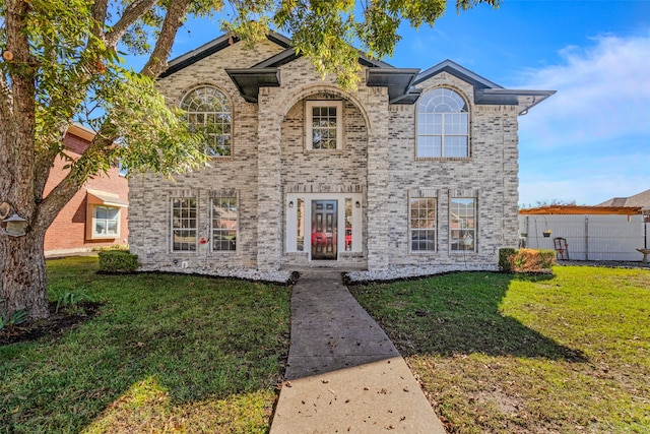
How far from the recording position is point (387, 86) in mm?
10086

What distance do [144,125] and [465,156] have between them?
1079cm

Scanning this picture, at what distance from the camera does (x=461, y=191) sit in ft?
37.4

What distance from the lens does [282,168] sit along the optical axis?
11.2m

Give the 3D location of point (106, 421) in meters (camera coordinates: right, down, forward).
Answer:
(-1.98, 1.84, 2.68)

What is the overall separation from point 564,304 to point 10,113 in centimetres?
1090

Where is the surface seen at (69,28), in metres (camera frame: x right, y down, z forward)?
(-3.74, -2.75, 4.35)

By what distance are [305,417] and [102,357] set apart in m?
2.90

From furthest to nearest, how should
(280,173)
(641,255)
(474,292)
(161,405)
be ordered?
(641,255) → (280,173) → (474,292) → (161,405)

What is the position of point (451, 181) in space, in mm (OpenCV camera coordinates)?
(4899, -1377, 11492)

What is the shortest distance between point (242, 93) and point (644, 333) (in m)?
11.8

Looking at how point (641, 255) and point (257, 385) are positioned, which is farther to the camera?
point (641, 255)

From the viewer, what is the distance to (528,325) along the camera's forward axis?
203 inches

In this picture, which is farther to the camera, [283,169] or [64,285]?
[283,169]

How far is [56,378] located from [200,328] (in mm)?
1838

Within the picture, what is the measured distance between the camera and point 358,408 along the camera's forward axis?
2922mm

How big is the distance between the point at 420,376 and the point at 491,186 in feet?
32.9

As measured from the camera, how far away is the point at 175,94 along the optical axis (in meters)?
11.1

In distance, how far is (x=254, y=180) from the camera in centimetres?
1100

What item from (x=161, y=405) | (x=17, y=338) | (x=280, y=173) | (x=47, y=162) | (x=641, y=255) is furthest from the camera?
(x=641, y=255)

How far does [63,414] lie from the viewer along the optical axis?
275cm

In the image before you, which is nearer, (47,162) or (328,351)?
(328,351)

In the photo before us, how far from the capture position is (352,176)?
11180mm
